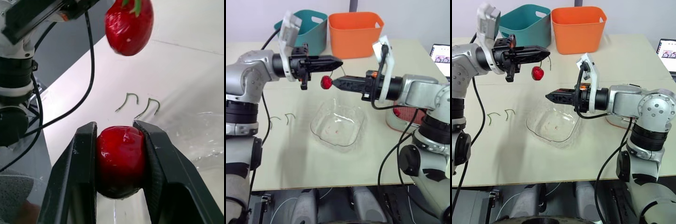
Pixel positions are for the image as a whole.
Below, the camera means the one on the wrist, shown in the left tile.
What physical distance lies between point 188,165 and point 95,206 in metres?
0.035

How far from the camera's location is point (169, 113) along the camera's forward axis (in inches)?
11.66

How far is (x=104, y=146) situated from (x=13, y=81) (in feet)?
0.658

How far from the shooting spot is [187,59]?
0.349 m

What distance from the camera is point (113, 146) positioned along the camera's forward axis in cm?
7.2

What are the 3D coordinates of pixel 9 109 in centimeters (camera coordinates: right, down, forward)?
(-13.6, -0.4, 23.1)

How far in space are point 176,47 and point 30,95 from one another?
1.020 ft

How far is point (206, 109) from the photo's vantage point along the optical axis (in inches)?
10.37

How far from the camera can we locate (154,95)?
340 millimetres

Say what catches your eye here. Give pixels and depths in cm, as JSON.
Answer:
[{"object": "cherry", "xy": [120, 161], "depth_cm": 6.9}]

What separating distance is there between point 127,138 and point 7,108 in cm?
21.2

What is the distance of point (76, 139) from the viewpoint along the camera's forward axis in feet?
0.237

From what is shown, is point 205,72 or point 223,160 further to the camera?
point 205,72

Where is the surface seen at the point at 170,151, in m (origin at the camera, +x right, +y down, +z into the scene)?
(0.021, 0.015, 0.067)

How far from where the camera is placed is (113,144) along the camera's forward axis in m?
0.073

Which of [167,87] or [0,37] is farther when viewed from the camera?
[167,87]

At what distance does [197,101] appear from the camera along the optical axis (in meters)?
0.279

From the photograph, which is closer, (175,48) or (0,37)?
(0,37)
